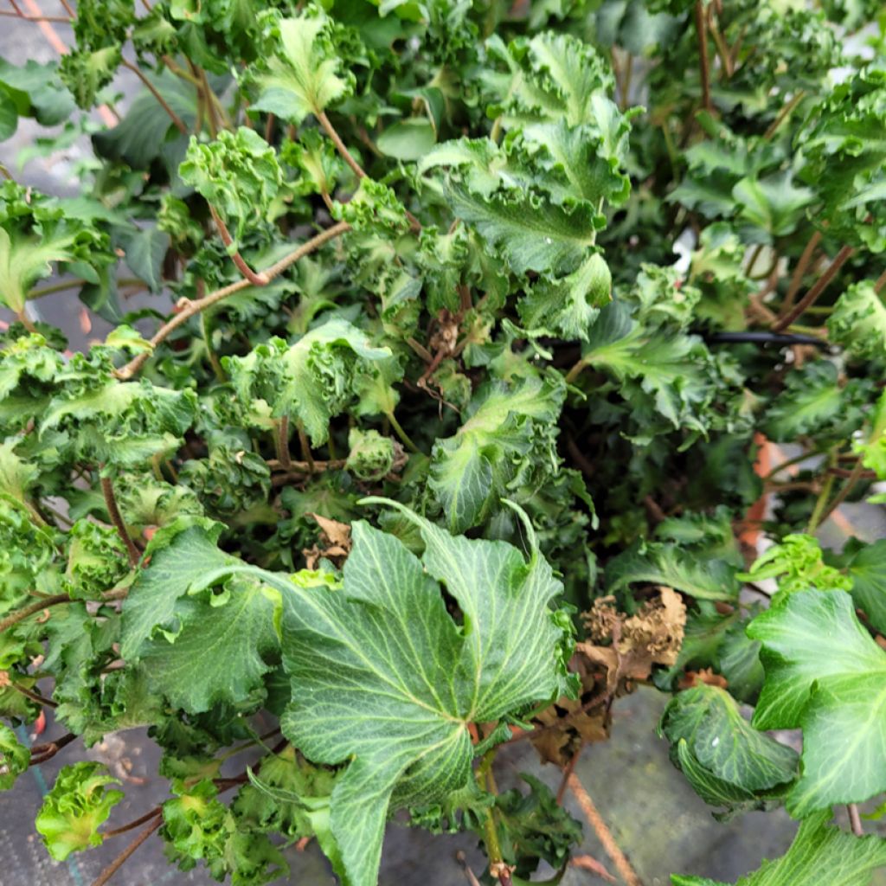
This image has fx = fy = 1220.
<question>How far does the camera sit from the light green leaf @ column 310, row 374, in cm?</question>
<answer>39 centimeters</answer>
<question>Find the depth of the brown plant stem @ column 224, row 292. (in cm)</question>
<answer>43 centimeters</answer>
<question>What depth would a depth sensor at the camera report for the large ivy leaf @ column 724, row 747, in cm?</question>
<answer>42 centimeters</answer>
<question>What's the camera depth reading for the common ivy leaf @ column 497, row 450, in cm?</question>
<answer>41 centimeters</answer>
